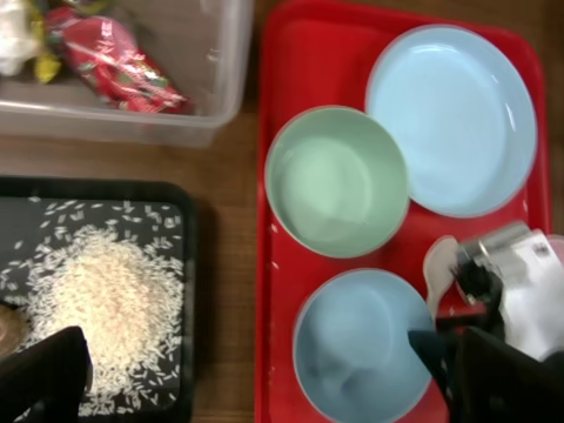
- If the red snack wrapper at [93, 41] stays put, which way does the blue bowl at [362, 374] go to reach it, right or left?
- Left
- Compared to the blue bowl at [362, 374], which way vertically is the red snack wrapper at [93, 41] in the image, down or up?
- Up
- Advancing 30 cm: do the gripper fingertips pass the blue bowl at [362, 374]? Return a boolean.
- True
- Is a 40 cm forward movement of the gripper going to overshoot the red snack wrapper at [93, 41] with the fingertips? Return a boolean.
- True
